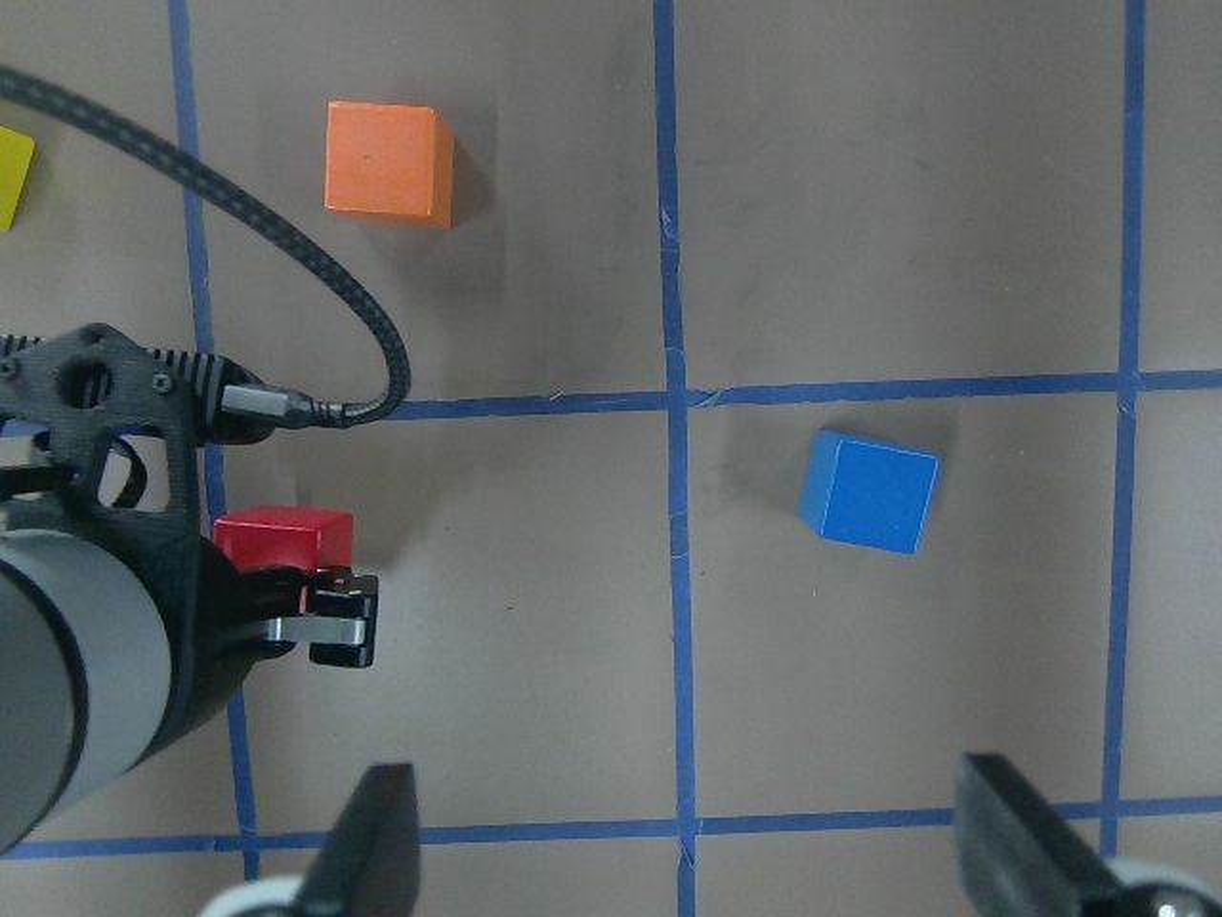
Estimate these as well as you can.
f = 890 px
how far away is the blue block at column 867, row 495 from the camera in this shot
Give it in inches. 16.6 in
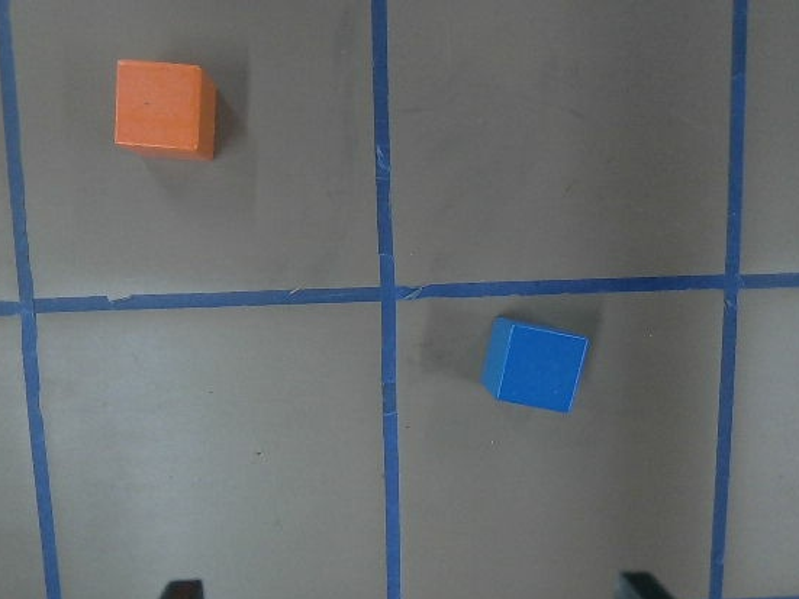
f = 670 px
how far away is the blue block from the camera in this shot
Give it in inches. 16.5 in
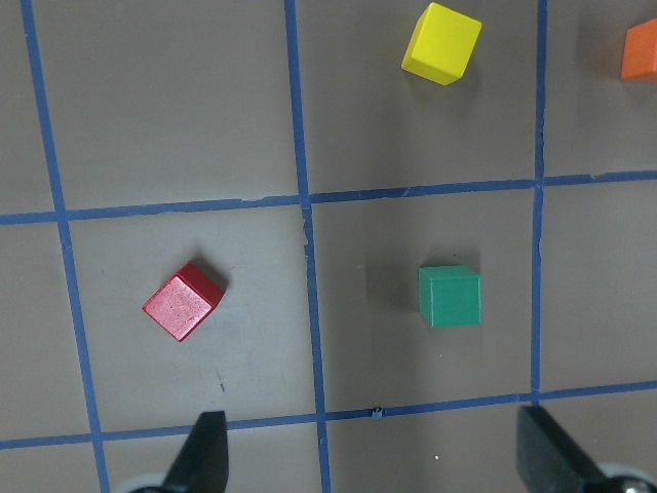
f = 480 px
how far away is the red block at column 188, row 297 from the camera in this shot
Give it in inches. 17.3 in
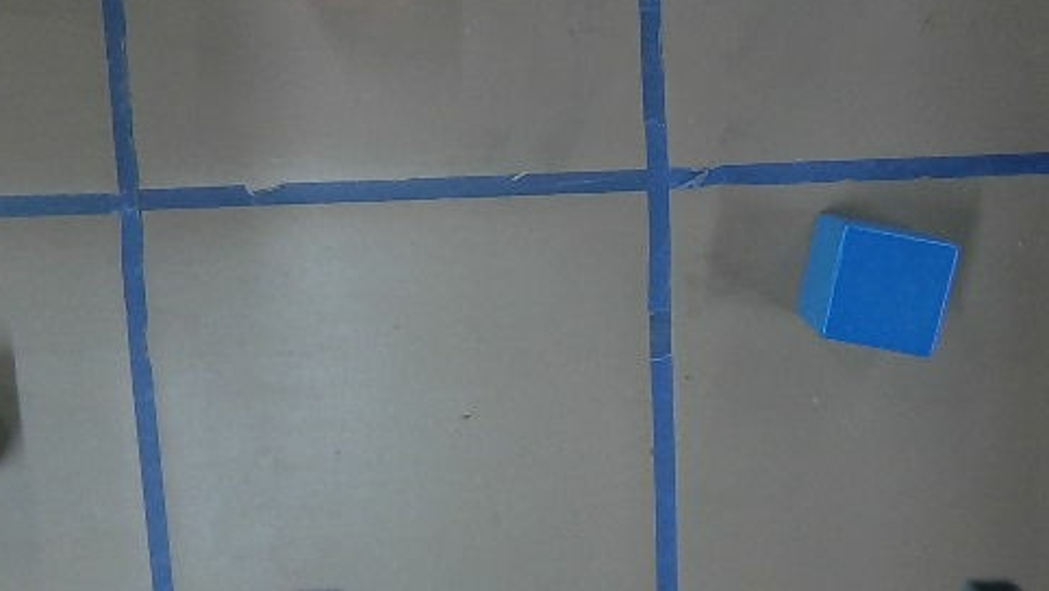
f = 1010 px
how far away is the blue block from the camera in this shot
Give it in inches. 16.5 in
